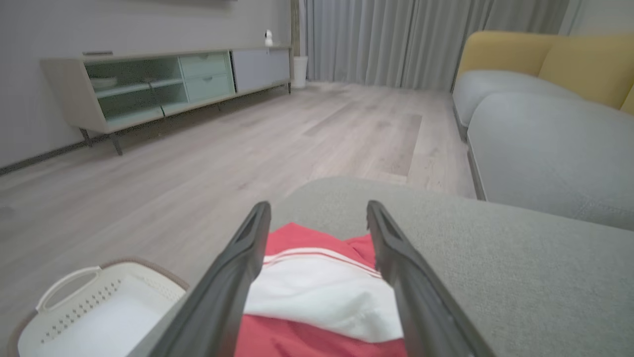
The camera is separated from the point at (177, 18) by 1.71 m.
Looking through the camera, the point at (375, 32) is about 3.07 m away.
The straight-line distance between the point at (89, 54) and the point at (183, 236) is 1.12 m.
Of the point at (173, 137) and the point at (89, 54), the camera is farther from the point at (173, 137).
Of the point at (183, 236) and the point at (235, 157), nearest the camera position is the point at (183, 236).
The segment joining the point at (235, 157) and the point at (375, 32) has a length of 2.83 m.
